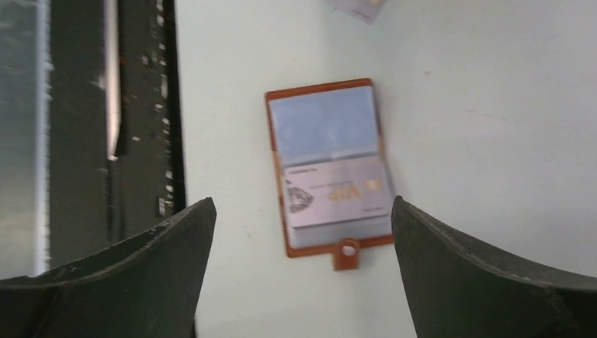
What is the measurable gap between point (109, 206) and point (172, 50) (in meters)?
0.168

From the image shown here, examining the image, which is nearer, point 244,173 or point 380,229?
point 380,229

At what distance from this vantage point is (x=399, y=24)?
0.338 metres

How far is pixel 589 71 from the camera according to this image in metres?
0.321

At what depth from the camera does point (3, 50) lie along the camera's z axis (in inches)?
13.63

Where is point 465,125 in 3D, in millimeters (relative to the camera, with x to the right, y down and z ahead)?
(162, -43, 317)

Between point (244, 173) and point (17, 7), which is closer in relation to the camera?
point (244, 173)

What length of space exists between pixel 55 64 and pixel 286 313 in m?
0.337

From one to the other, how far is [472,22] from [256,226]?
29.9 cm

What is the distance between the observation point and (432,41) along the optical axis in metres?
0.333

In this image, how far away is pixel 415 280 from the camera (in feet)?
0.382

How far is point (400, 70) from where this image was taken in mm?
330

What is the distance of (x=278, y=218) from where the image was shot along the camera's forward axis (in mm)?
310

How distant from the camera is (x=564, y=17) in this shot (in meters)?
0.332

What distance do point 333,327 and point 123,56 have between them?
0.335 metres

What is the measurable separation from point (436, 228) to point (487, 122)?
261 mm

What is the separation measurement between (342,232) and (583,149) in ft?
0.810

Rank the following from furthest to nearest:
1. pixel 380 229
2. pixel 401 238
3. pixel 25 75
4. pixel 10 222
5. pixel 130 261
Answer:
1. pixel 25 75
2. pixel 10 222
3. pixel 380 229
4. pixel 401 238
5. pixel 130 261

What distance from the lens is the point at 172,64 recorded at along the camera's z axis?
342 mm

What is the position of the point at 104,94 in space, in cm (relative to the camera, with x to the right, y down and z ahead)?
(-19.4, -7.5, 33.4)

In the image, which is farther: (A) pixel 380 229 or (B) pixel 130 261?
(A) pixel 380 229

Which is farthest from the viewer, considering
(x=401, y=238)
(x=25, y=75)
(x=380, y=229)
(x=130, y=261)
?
(x=25, y=75)

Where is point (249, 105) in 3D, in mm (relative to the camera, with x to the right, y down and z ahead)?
(-49, -63, 330)
